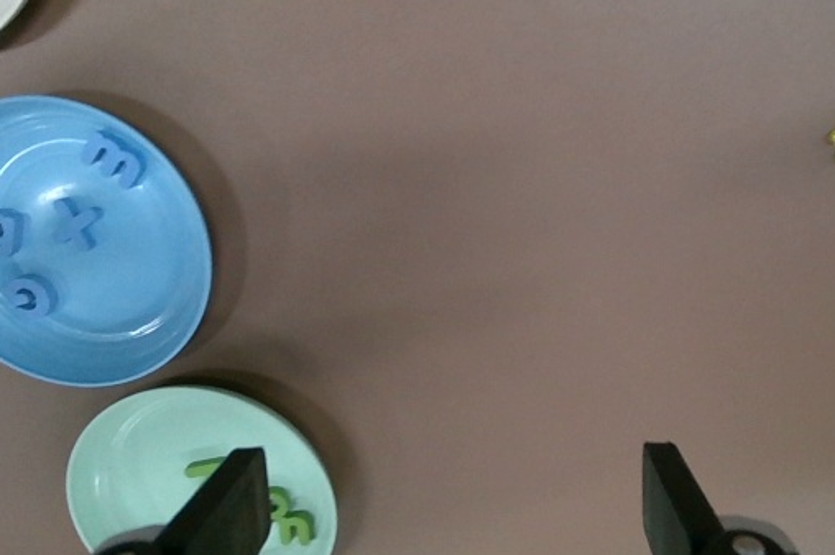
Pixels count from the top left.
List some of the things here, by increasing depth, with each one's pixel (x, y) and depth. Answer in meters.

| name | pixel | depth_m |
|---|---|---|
| blue plastic letter | [102, 150] | 0.410 |
| blue plastic letter | [74, 224] | 0.422 |
| blue plastic letter | [28, 294] | 0.427 |

